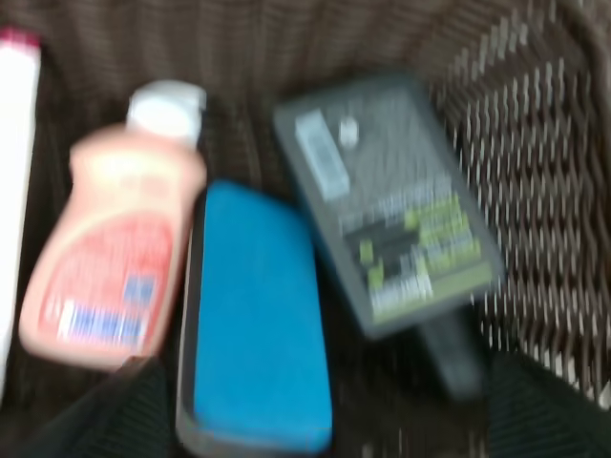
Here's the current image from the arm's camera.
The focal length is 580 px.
Query: what is distance of pixel (x=97, y=60) to the camera
[metres]
Result: ~0.249 m
Query: What depth does the camera see pixel (x=9, y=87) at (metres)?
Result: ~0.226 m
Query: Quick check: how far is pixel (x=62, y=428) from pixel (x=3, y=64) (metres)?
Result: ~0.183 m
Query: Of pixel (x=62, y=428) and pixel (x=3, y=64), which one is farther from the camera?
Result: pixel (x=3, y=64)
Query: I need to know if pixel (x=149, y=70) is closer than 0.63 m to the camera.
Result: yes
Query: Determine the distance from pixel (x=78, y=441) to pixel (x=525, y=398). [metres]
Result: ~0.074 m
Query: I want to know how far pixel (x=78, y=441) is from the camera. [metres]
Result: ~0.087 m
Query: How far back from the lens is pixel (x=525, y=398) (metres)?
Result: ~0.104 m
